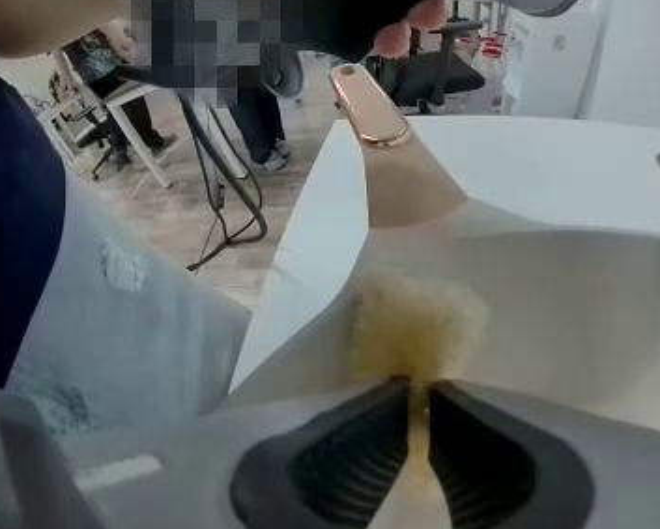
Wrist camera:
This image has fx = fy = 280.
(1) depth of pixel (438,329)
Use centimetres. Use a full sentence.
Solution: From where the picture was taken, pixel (438,329) is about 10.6 cm away.
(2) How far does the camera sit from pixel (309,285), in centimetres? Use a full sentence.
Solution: The depth of pixel (309,285) is 25.5 cm.
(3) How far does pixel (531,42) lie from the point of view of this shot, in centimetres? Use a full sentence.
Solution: From where the picture was taken, pixel (531,42) is about 69.5 cm away.
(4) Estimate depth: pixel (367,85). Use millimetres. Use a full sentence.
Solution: The camera is separated from pixel (367,85) by 188 mm.
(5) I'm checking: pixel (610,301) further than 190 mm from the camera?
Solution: No.
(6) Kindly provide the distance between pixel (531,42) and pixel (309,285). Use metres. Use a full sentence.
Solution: The straight-line distance between pixel (531,42) and pixel (309,285) is 1.210 m.
